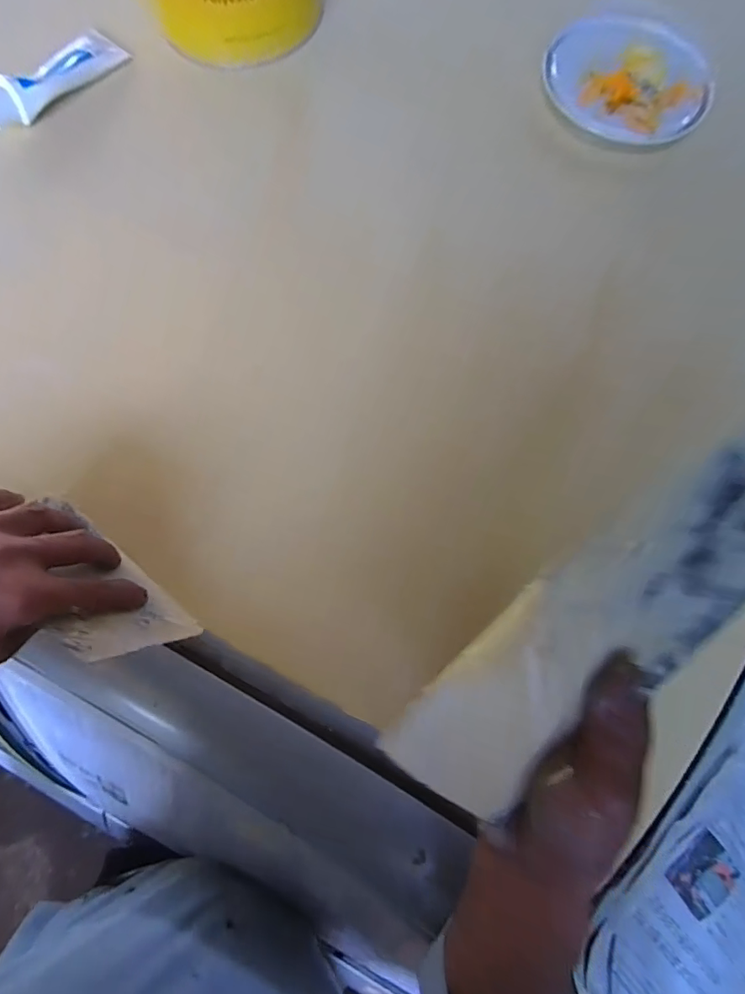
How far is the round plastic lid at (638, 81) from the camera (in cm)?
43.9
